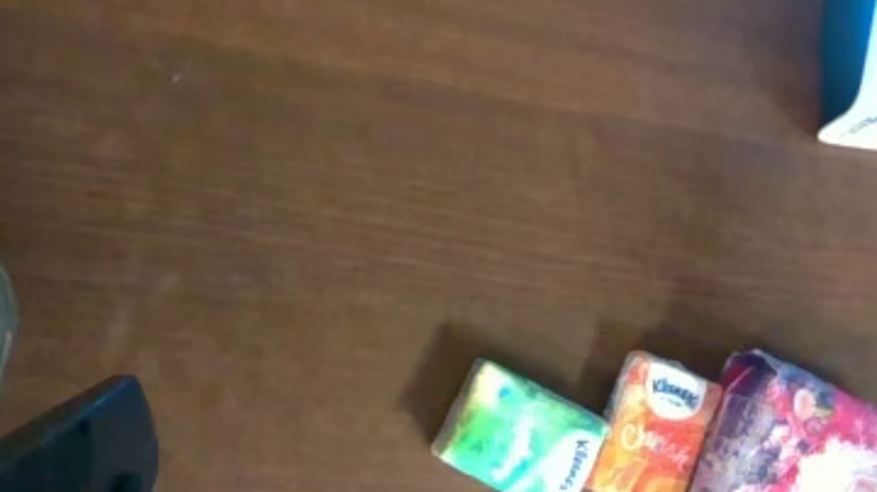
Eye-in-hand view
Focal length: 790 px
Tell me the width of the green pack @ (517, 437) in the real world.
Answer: 52 millimetres.
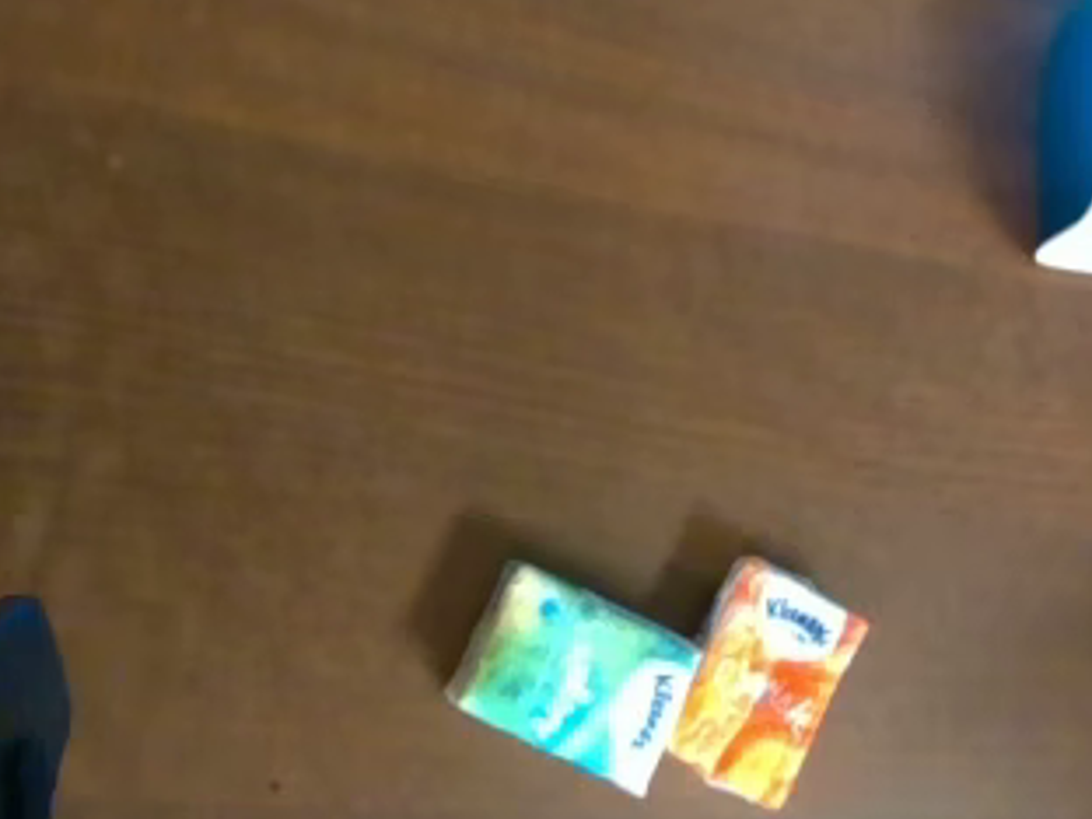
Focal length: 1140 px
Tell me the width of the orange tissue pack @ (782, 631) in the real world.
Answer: 49 millimetres.
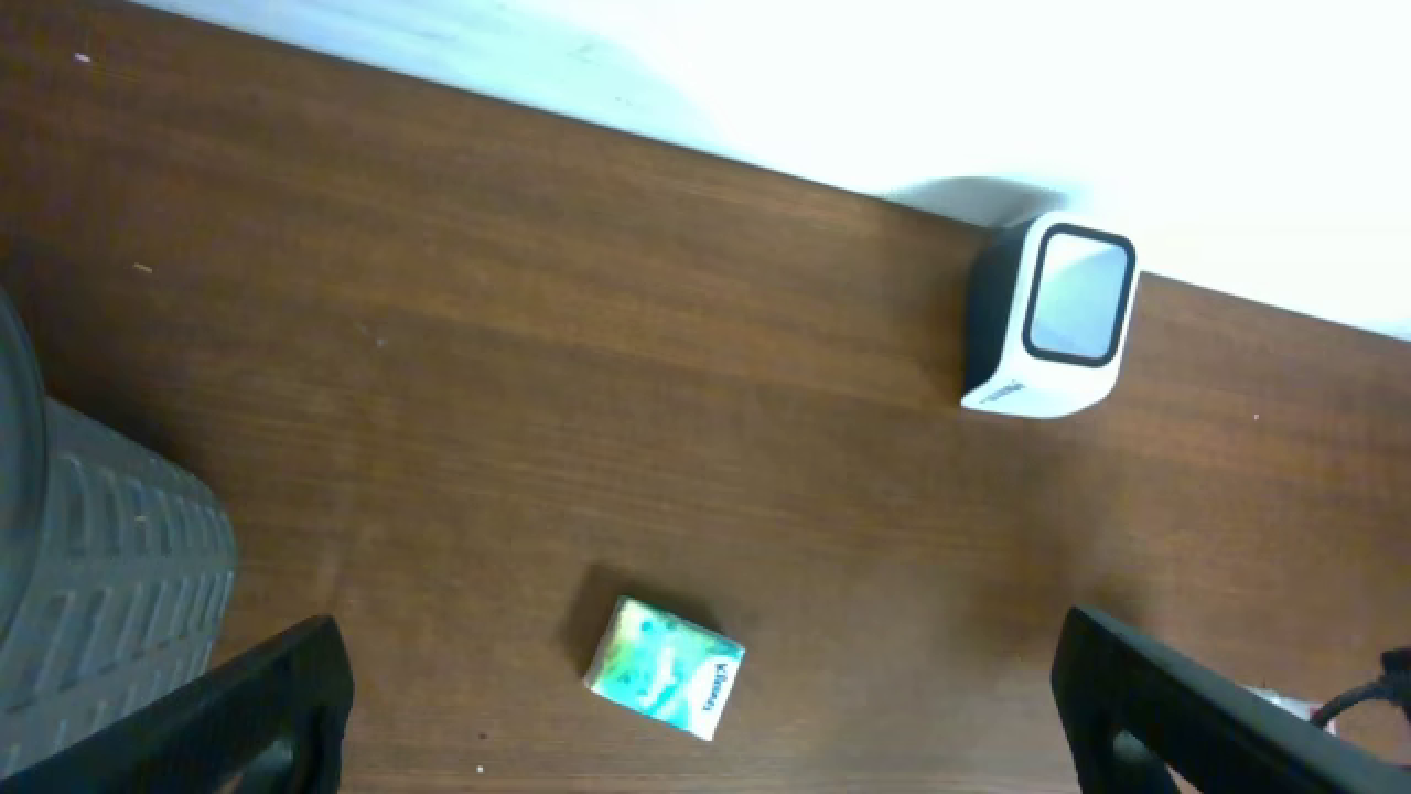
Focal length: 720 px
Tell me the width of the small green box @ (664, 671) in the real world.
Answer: 53 millimetres.
